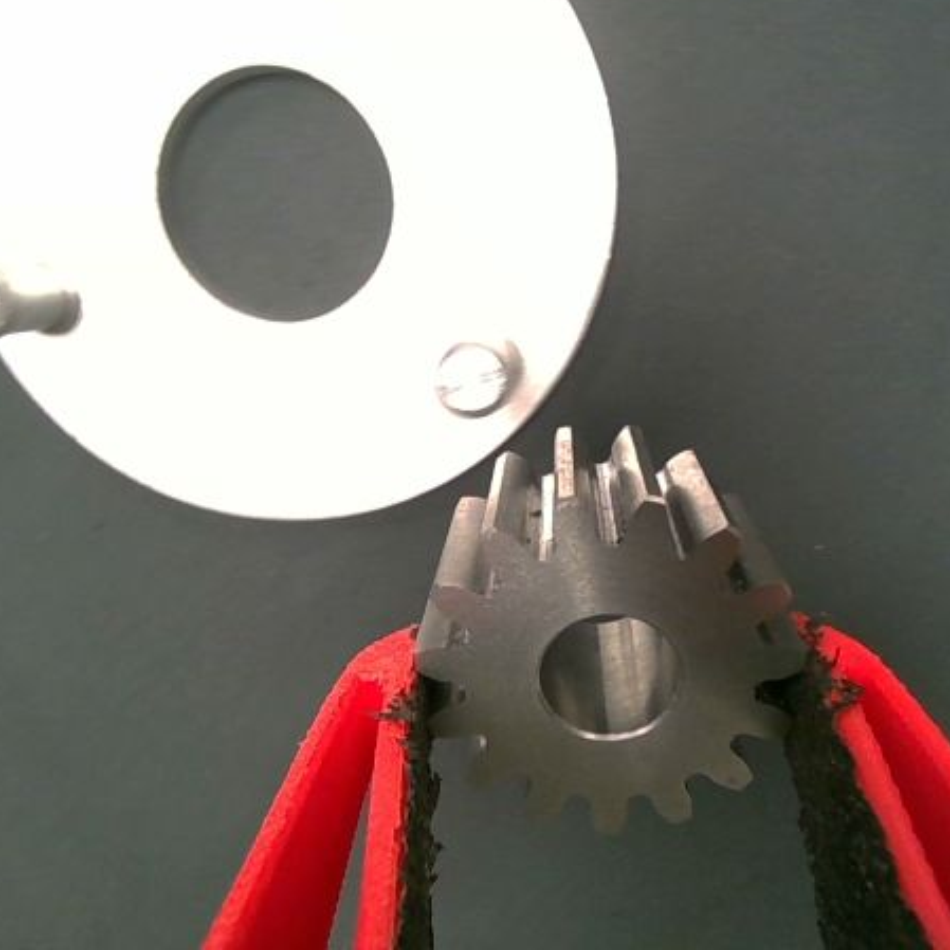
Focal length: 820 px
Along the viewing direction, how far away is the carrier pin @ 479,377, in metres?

0.162 m

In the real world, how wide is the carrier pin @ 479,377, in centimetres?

1.4 cm

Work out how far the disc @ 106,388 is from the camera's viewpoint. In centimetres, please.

17.1 cm

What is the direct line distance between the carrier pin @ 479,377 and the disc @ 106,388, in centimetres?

8.0 cm

